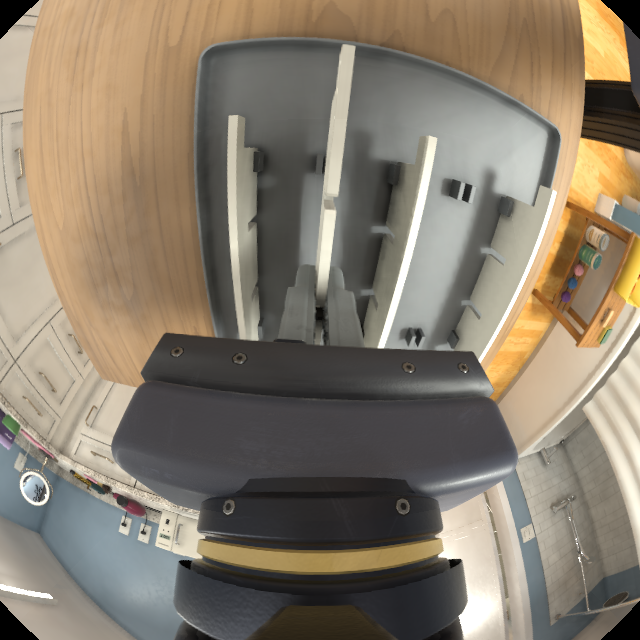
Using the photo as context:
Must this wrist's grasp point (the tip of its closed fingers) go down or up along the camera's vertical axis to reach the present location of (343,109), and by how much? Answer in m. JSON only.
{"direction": "up", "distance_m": 0.054}

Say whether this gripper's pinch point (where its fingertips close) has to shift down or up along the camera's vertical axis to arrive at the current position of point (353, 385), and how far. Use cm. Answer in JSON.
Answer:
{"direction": "down", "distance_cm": 4.4}

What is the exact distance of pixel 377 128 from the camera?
134 millimetres

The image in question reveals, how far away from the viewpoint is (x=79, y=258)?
0.602 feet

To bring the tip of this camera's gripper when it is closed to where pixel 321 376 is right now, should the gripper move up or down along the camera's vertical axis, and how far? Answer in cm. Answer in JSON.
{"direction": "down", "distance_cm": 4.1}

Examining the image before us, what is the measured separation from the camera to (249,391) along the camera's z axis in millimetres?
64

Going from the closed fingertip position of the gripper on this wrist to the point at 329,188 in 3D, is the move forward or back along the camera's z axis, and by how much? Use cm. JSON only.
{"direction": "back", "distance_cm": 6.7}

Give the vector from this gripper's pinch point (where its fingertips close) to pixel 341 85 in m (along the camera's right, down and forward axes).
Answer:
(0.009, -0.063, -0.094)

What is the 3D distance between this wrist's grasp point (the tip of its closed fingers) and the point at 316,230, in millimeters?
44

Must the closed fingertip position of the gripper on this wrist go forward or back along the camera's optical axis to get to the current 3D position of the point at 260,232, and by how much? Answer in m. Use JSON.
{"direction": "forward", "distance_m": 0.019}

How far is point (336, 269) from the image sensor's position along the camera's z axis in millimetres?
152

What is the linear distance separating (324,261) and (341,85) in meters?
0.078

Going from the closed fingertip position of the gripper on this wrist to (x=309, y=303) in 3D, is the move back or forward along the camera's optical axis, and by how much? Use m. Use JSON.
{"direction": "back", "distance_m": 0.041}

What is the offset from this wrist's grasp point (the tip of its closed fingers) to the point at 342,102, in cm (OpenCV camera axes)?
(0.9, -5.7, -8.9)

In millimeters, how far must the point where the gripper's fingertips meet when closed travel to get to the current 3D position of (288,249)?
46

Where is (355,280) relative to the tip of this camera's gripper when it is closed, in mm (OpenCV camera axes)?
(30, -6, 45)

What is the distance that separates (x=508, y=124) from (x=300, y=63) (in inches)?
6.25

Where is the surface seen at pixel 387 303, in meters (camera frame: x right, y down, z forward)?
(0.045, -0.011, 0.168)

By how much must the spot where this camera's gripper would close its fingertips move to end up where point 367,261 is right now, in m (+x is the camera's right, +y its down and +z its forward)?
(0.038, -0.020, 0.034)
